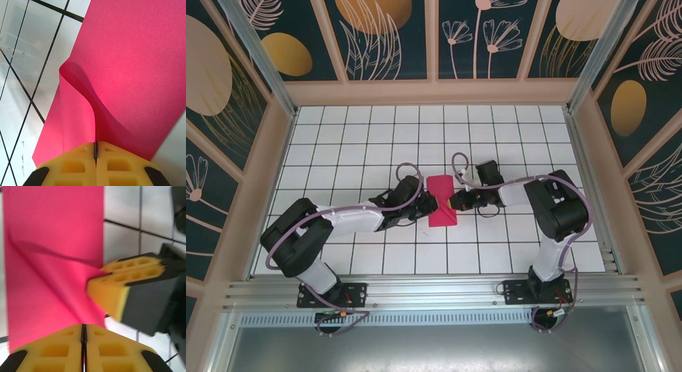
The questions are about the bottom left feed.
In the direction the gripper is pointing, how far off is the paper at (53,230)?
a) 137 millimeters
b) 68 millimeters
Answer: b
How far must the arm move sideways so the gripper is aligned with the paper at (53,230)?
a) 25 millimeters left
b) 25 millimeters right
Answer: a
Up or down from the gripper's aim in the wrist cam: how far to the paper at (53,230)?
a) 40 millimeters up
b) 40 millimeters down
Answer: a
